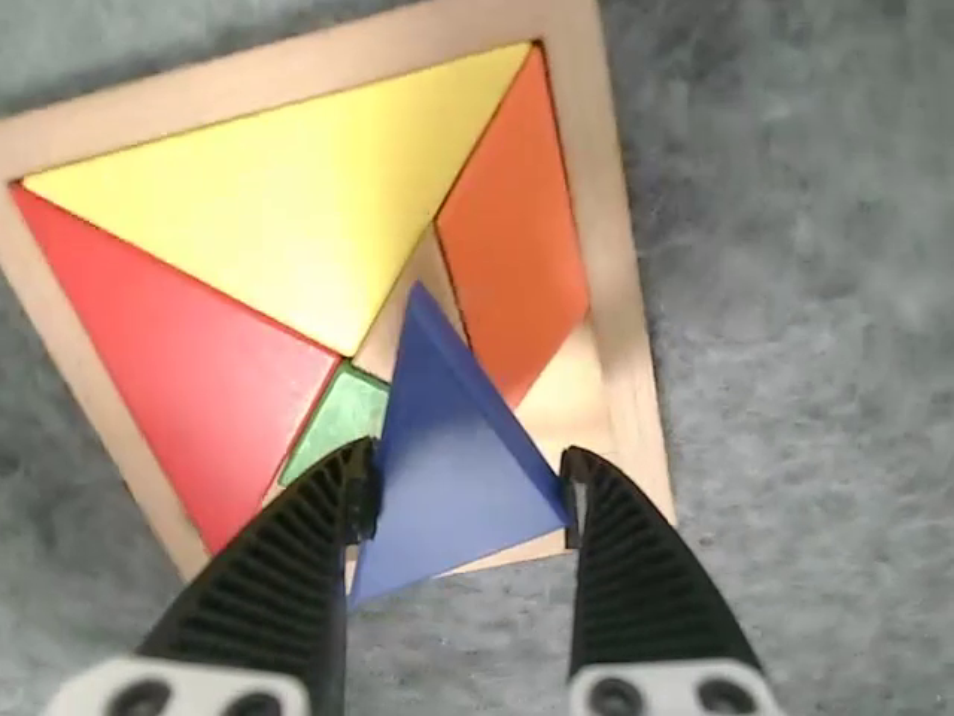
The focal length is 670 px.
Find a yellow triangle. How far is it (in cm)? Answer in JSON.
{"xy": [298, 209], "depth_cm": 13.2}
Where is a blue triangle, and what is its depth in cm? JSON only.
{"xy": [447, 461], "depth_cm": 11.7}
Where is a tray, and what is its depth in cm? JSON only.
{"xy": [620, 299], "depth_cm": 13.9}
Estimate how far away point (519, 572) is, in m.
0.180
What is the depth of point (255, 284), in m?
0.138
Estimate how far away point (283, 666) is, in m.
0.079
